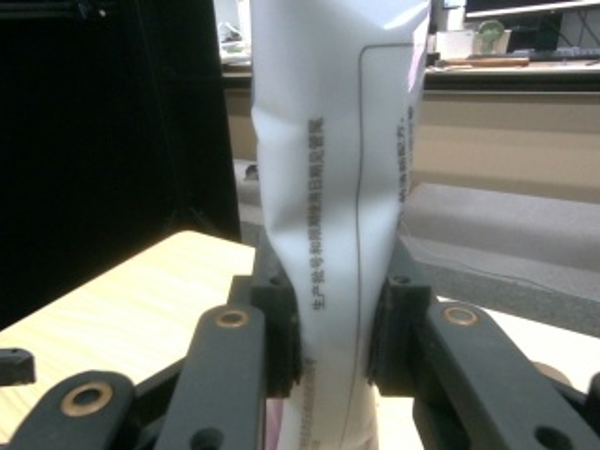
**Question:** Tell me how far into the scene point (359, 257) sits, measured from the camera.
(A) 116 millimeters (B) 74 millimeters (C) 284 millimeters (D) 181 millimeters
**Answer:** (B) 74 millimeters

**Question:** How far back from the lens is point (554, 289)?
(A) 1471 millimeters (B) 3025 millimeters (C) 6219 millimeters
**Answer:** (A) 1471 millimeters

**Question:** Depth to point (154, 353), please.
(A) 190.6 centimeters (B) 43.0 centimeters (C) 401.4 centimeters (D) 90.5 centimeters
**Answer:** (B) 43.0 centimeters

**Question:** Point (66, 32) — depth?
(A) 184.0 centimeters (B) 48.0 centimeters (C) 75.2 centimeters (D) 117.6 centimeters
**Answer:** (D) 117.6 centimeters

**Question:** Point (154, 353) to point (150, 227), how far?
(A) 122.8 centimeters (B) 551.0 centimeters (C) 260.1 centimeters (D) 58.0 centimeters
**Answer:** (A) 122.8 centimeters

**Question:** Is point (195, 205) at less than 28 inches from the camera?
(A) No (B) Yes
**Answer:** (A) No

